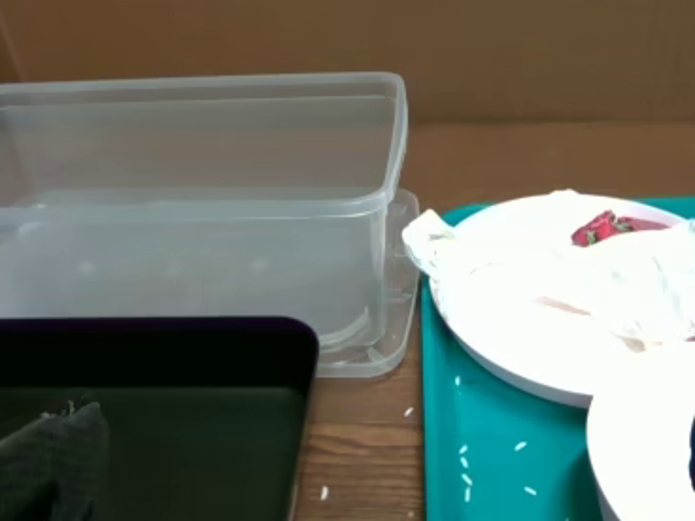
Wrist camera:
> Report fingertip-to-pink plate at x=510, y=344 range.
9.7 in from the fingertips.
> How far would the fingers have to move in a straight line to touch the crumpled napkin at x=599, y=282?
Looks like 10.5 in.
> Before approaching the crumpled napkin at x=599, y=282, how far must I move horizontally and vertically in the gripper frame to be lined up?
It's 4.3 in to the right and 4.5 in down.
